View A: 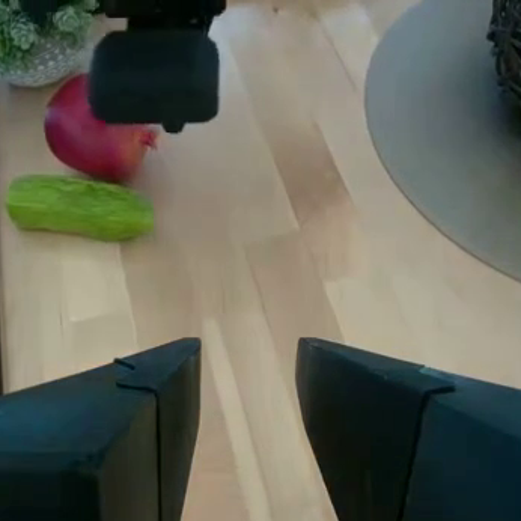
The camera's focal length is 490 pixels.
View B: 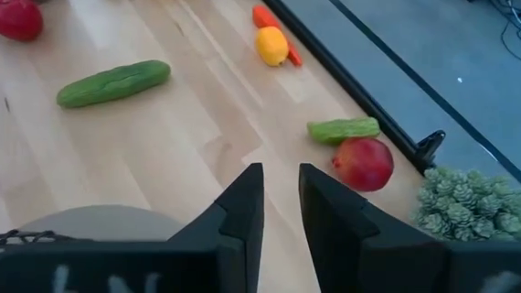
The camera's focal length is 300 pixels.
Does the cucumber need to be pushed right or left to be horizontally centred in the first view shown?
right

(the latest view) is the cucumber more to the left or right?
left

